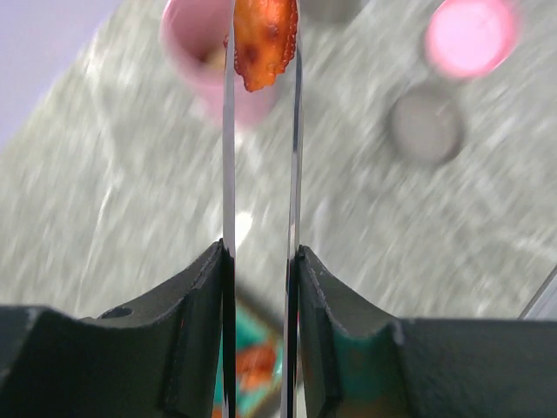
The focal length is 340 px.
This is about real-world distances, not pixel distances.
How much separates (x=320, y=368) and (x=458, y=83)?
52.1cm

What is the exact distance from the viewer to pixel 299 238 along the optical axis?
46.5cm

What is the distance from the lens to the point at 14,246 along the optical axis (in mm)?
456

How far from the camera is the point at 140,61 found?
47.0cm

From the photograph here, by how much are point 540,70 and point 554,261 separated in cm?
27.2

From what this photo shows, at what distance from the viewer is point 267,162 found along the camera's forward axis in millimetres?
467

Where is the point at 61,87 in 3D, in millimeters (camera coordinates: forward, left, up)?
(466, 299, 171)

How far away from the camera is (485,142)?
47.4cm

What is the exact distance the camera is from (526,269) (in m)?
0.47

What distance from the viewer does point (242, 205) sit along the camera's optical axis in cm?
46.4

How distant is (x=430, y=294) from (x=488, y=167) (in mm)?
196

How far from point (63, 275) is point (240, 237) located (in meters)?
0.24

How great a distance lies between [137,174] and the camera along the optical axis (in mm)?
463

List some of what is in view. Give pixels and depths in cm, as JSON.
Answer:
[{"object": "pink lunch box cup", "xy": [196, 48], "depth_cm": 40.4}]

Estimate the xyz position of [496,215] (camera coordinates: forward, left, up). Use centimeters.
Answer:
(47.1, -30.6, -0.6)
